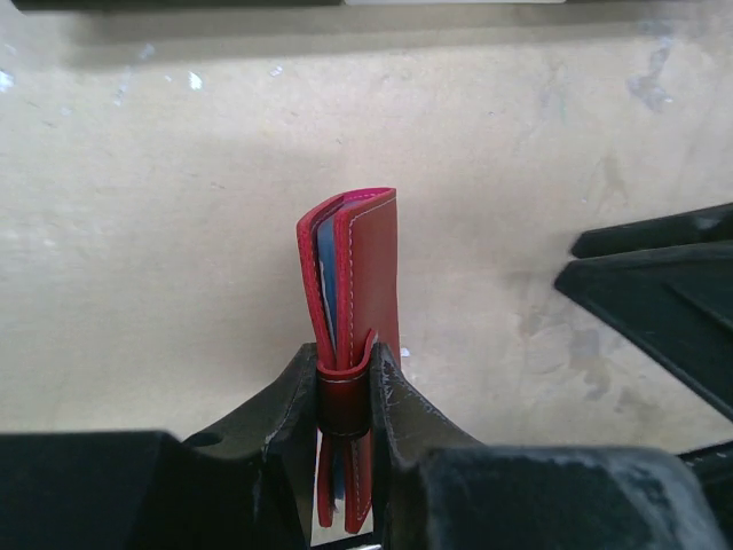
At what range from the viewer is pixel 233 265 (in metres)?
0.21

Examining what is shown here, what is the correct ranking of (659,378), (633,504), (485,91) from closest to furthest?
(633,504) → (485,91) → (659,378)

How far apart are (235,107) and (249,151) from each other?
0.02 meters

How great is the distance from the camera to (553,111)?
25.8cm

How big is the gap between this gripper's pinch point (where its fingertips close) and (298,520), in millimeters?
74

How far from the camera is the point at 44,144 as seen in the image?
0.588ft

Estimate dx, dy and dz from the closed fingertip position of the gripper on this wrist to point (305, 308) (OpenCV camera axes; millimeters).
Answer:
(-25, -10, 71)

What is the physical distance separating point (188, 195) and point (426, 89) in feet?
0.43

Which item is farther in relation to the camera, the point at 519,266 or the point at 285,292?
the point at 519,266

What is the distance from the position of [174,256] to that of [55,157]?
0.06 metres

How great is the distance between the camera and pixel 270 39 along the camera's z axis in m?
0.20

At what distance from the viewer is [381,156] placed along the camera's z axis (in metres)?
0.23

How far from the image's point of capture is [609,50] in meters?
0.27

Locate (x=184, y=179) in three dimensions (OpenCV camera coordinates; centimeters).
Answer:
(-8.3, -4.4, 19.7)

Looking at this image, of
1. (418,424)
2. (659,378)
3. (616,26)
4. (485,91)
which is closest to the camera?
(418,424)

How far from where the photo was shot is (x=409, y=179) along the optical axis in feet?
0.76

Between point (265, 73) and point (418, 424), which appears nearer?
point (418, 424)

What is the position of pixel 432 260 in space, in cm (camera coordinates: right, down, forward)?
(3.2, -1.0, 24.0)

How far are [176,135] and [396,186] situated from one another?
106 mm

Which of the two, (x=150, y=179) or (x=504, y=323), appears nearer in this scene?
(x=150, y=179)

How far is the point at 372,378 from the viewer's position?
0.11 m

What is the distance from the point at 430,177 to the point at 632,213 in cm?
14.5

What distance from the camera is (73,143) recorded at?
0.18 meters

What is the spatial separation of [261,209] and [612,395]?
24.9 centimetres

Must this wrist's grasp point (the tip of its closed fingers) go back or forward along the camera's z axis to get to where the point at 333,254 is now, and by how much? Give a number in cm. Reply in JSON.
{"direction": "back", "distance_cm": 2.9}

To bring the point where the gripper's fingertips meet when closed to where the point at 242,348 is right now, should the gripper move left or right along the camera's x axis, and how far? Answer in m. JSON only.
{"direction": "left", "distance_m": 0.053}

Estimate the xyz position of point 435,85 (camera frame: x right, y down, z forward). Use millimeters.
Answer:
(33, -102, 233)
